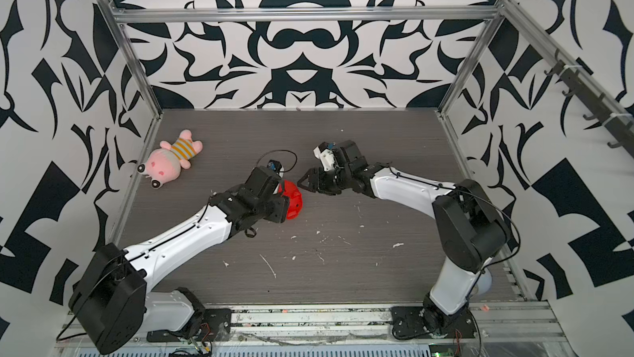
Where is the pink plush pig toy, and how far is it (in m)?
(165, 163), 0.977 m
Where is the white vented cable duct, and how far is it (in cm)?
(223, 355), 71.6 cm
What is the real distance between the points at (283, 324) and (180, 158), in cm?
59.3
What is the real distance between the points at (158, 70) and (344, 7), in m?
0.701
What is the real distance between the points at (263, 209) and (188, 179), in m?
0.434
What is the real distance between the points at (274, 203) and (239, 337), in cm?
33.5
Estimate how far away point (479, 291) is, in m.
0.745
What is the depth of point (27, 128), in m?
0.653
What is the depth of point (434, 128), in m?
1.220
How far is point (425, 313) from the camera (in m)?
0.677
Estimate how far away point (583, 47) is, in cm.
69.6
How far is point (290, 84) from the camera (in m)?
1.172
